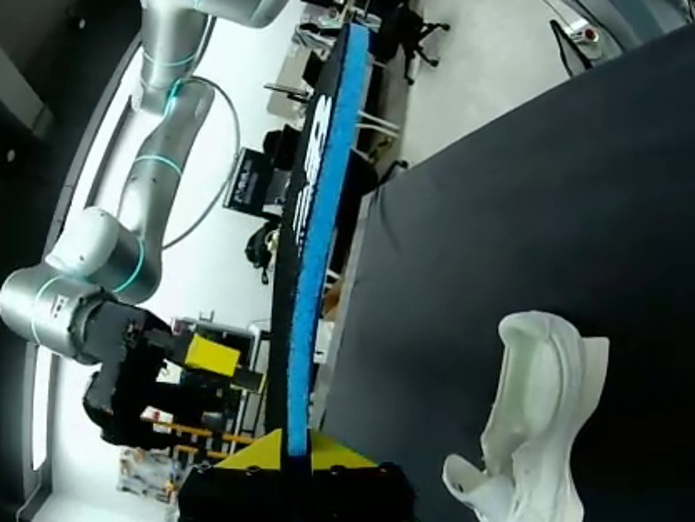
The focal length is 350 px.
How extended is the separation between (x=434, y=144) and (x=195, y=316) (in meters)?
2.368

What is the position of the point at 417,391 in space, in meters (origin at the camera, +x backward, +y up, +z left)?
(-0.555, -0.214, -0.122)

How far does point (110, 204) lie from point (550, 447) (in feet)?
11.200

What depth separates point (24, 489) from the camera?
5.479 feet

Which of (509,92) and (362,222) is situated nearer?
(362,222)

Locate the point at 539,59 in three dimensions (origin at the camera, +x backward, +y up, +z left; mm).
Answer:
(-1427, 1068, -1036)

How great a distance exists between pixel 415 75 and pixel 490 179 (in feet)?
9.345

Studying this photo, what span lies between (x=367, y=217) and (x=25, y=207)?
9.690ft

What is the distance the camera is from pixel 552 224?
39.1 cm

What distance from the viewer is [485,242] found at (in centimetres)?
50.9

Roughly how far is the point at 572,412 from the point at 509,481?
0.273 ft

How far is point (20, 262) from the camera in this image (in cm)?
199.8

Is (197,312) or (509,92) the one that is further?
(197,312)

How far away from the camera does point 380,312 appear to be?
2.522 feet

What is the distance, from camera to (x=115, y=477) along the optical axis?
2393mm

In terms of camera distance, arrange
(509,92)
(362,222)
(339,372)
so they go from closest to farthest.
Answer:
(339,372)
(362,222)
(509,92)

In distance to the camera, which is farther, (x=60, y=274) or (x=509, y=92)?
(x=509, y=92)

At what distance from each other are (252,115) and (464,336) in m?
3.275

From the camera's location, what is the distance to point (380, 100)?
11.896ft

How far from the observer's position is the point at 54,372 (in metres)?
2.324

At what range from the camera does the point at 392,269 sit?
2.551ft

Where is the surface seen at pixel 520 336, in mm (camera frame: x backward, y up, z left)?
(-287, -63, -159)

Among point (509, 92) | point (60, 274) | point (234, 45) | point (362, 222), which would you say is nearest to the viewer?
point (60, 274)
